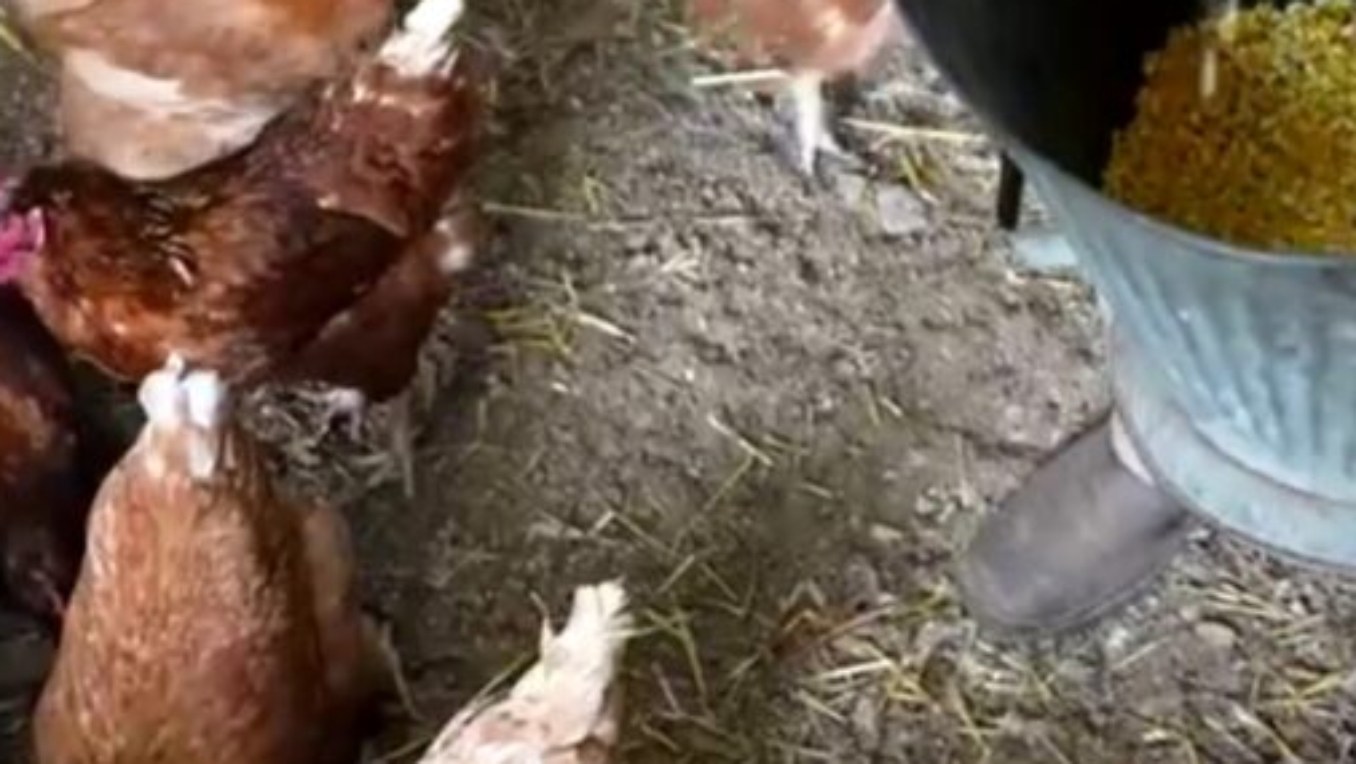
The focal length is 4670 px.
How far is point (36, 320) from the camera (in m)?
2.123
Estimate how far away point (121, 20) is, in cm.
226.6
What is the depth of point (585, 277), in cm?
235.2
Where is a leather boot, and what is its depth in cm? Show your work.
Location: (1070, 542)
Edges: (971, 609), (1153, 486)
Apparent size = √((1153 − 971)² + (609 − 486)²) = 220 px
True size ≈ 9.9 cm
Depth = focal length × true size ÷ apparent size = 4670 × 9.9 ÷ 220 = 210.2 cm
